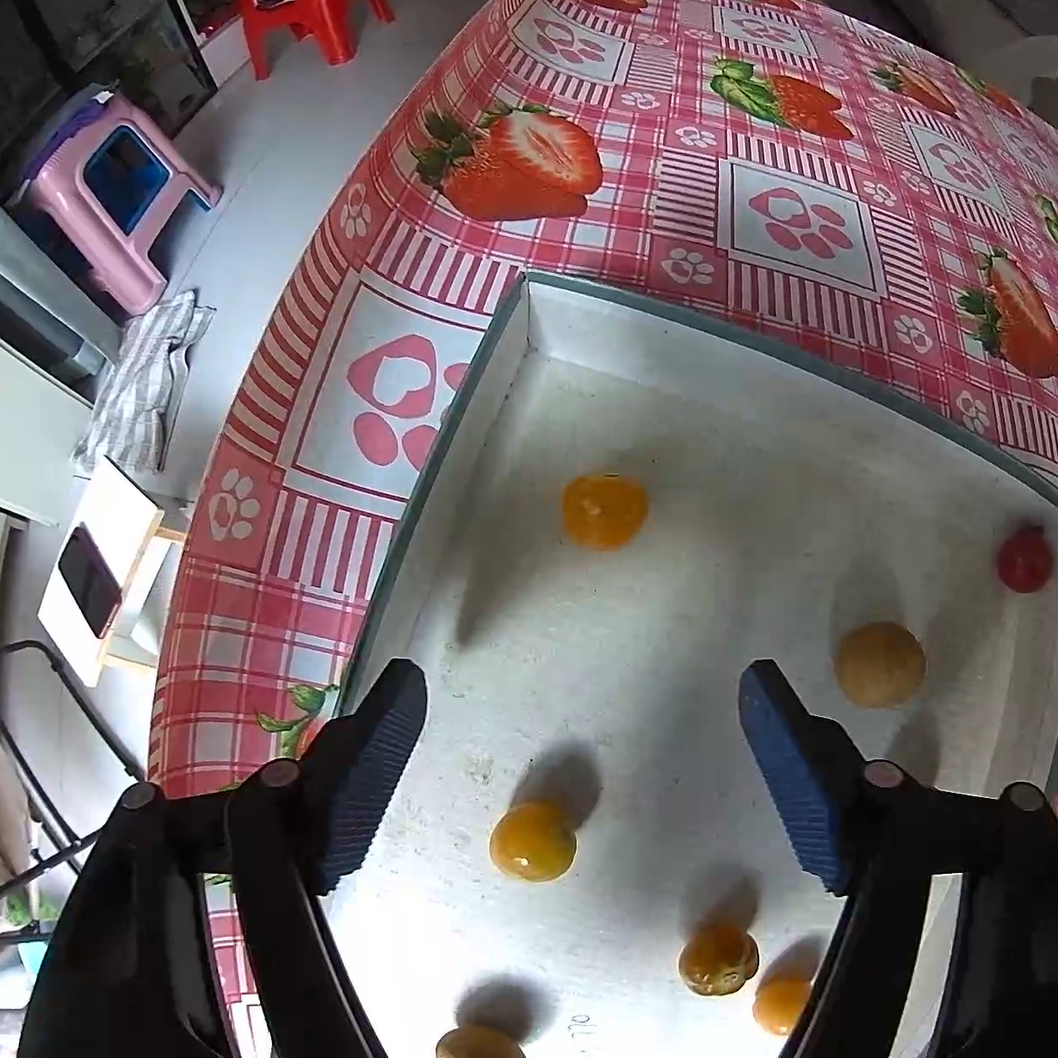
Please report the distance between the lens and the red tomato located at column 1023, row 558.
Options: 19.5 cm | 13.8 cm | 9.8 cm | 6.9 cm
13.8 cm

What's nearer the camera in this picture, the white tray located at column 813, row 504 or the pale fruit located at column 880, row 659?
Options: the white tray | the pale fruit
the pale fruit

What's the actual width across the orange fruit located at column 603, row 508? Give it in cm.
2.3 cm

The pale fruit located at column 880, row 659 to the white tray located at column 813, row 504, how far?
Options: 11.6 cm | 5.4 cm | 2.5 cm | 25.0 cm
5.4 cm

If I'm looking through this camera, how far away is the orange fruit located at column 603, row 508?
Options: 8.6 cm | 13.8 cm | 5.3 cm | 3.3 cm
13.8 cm

